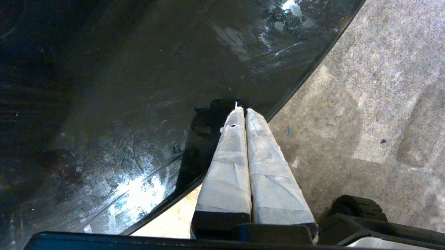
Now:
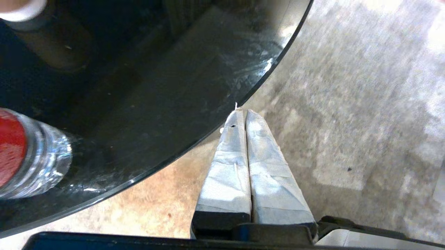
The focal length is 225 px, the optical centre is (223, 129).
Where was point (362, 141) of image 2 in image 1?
[406, 108]
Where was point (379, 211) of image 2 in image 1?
[409, 188]
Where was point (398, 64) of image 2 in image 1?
out of view
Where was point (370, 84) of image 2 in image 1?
[435, 29]
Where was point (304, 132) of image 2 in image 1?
[334, 95]
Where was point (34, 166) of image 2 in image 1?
out of view
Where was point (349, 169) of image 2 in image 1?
[382, 141]
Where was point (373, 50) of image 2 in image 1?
out of view
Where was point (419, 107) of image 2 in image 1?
out of view
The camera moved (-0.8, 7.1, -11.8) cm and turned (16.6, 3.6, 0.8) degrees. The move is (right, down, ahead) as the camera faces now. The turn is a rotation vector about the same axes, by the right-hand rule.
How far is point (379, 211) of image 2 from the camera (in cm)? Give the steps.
Same point in image 1: (409, 188)
Lens distortion: small
With the camera's turn undone = (409, 188) rotated by (-16.6, -3.6, -0.8) degrees = (409, 257)
Shift in y = 257 - 211 = 46 px
Pixels from centre = 257 - 129 = 128 px
Depth = (focal length · move down - pixels from centre · move ahead) / shift = (225 · 7.1 - 128 · (-11.8)) / 46 = (1597.5 - (-1510.4)) / 46 = 3107.9 / 46 = 67.6 cm
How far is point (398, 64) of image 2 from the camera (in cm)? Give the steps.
Same point in image 1: out of view, so can't triangulate
Estimated depth ≈ 79.4 cm
